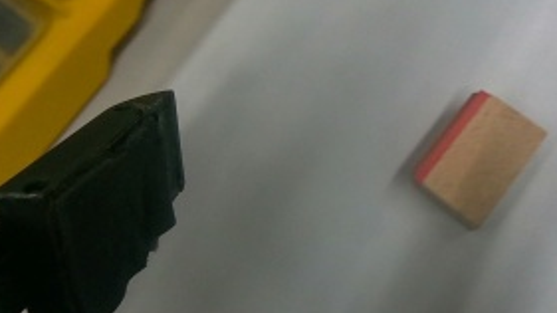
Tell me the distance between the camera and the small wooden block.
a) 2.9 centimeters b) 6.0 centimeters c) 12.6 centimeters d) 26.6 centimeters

c)

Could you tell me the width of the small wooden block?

2.3 centimeters

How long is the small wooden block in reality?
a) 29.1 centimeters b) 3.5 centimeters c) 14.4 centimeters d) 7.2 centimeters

b)

